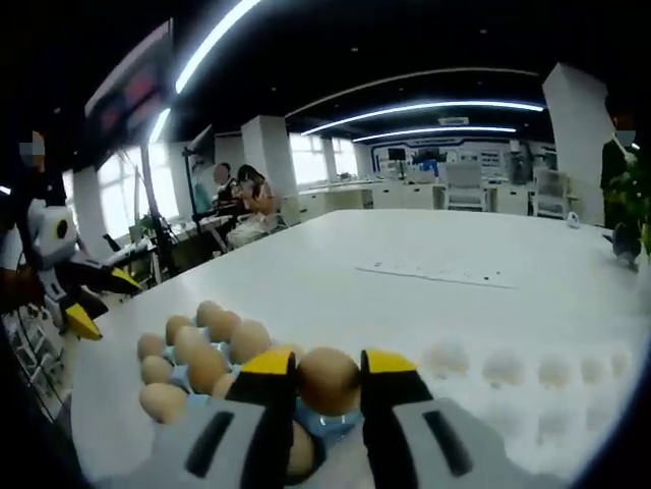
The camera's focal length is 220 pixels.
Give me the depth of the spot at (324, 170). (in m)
Depth: 6.017 meters.
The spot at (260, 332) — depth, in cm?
17.4 centimeters.
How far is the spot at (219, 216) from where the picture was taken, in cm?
It's about 205.3 centimeters away.
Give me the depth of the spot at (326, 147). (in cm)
About 598.3 centimeters from the camera.
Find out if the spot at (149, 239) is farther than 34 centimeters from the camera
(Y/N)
Y
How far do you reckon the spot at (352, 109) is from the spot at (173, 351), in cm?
Approximately 536.3 centimeters.
